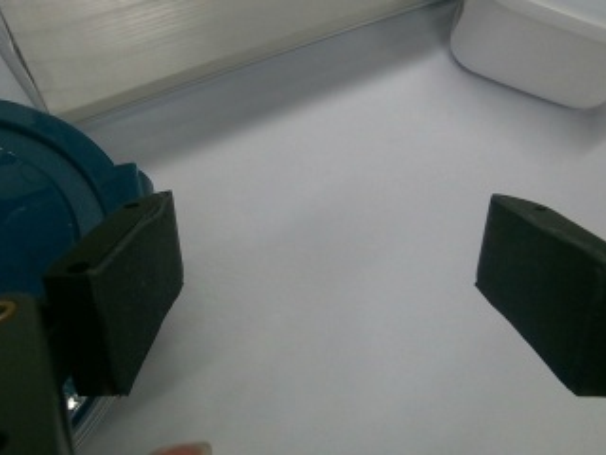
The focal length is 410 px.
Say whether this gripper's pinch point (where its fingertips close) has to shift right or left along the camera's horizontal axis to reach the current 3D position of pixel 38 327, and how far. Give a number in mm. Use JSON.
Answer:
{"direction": "left", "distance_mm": 52}

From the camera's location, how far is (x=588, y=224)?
242mm

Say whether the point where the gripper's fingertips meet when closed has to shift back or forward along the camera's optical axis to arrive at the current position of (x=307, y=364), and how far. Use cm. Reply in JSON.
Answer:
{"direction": "forward", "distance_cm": 7.1}

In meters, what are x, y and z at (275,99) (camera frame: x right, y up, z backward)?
(-0.017, 0.080, -0.255)

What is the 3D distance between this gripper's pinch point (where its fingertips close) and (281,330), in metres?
0.09

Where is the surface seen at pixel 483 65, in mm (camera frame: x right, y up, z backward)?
(122, 110, -276)

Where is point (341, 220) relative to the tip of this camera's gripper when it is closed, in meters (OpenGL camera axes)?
(0.011, 0.010, -0.109)

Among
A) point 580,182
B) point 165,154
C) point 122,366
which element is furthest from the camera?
point 580,182

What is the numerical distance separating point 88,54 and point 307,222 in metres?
0.16

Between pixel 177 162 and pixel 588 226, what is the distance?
0.790 feet

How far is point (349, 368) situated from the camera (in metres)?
0.18

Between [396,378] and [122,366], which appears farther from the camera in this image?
[396,378]

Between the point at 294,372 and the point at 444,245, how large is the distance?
4.14 inches

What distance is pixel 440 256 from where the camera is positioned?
0.717 ft

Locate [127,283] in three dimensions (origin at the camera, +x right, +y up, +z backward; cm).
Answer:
(-3.5, -1.1, -8.1)

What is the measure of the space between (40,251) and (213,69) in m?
0.16

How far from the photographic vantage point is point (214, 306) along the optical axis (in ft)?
0.62

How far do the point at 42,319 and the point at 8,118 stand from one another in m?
0.12

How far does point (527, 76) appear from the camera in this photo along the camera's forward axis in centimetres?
26.9

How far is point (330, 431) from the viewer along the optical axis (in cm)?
17.2

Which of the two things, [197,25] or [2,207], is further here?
[197,25]

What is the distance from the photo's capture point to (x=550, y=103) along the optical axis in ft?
0.94

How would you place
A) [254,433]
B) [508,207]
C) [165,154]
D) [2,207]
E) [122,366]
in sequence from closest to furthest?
1. [122,366]
2. [508,207]
3. [2,207]
4. [254,433]
5. [165,154]

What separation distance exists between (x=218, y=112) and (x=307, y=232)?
9.3cm

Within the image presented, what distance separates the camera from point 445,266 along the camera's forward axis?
0.709 ft

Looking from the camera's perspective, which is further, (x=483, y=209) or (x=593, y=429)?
(x=483, y=209)

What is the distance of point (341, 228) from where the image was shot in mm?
219
